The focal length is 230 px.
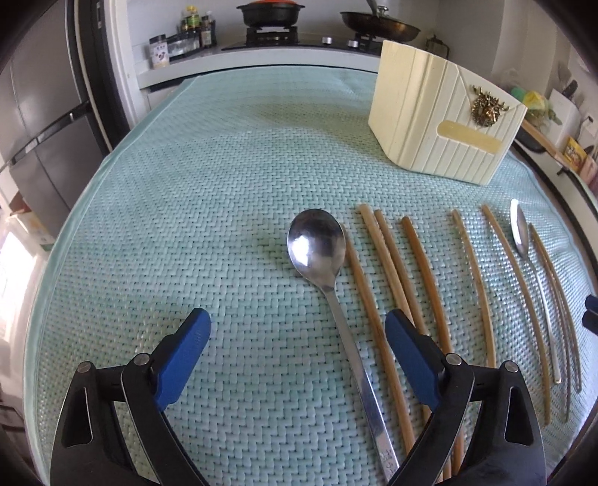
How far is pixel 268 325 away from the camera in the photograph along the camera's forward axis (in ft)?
0.395

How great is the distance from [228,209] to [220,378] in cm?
11.9

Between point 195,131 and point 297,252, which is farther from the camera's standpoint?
point 195,131

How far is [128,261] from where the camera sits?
0.138m

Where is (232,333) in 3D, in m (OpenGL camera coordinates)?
(-0.035, -0.047, -0.117)

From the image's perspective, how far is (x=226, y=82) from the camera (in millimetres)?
393

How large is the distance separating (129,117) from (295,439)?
30.54 inches

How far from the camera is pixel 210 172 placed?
19.7 cm

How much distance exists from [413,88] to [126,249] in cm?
27.4

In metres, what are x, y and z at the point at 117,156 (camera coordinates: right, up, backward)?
(-0.246, 0.125, -0.225)

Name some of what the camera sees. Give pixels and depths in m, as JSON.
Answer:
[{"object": "table", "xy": [187, 194], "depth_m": 0.178}, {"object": "spoon", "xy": [328, 277], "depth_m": 0.132}]

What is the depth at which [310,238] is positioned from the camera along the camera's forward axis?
0.431 feet

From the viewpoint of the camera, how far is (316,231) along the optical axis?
13.2 cm

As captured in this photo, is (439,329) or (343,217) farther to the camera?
(343,217)

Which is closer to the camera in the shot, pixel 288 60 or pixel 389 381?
pixel 389 381

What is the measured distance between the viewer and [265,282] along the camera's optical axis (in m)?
0.136

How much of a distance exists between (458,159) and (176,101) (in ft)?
1.544

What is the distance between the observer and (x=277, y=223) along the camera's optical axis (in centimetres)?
16.2
